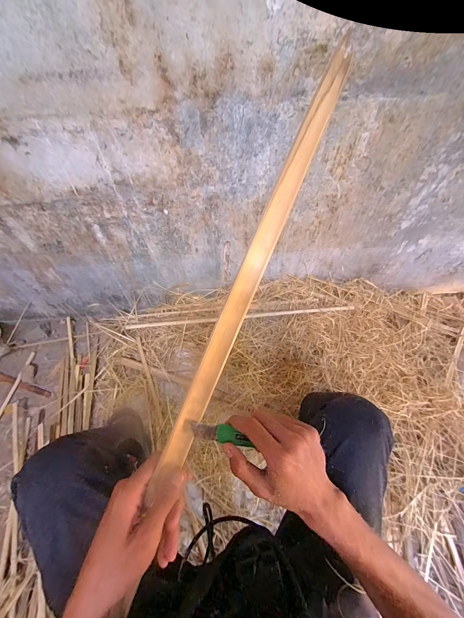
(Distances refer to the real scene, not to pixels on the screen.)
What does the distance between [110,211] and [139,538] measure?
800mm

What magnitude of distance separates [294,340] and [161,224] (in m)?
0.646

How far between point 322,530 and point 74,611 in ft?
0.847

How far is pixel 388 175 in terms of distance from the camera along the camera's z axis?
0.762 meters

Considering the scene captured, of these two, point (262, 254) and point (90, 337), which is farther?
point (90, 337)

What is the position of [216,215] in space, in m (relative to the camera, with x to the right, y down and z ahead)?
(-0.050, -0.297, 0.831)

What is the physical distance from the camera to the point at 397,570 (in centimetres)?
30.5

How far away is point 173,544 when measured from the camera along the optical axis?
291 millimetres

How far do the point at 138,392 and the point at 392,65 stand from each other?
3.909ft

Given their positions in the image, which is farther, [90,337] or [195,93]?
[90,337]

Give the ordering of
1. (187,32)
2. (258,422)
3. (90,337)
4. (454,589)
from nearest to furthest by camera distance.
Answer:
(258,422), (187,32), (454,589), (90,337)

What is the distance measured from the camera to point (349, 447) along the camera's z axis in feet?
1.409

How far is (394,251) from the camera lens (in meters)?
1.005

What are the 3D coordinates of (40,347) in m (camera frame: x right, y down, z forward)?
(-0.822, 0.167, 1.120)

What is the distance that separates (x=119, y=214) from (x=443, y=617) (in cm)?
100.7

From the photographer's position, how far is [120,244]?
2.935 feet

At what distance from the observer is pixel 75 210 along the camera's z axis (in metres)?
0.784

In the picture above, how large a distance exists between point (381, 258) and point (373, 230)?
0.522ft

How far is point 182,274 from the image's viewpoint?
1029 millimetres

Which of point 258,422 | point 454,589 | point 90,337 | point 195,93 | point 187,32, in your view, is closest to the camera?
point 258,422

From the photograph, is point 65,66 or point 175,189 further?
point 175,189

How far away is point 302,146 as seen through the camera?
314 mm

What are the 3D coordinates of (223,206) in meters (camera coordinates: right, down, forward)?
(-0.027, -0.318, 0.811)
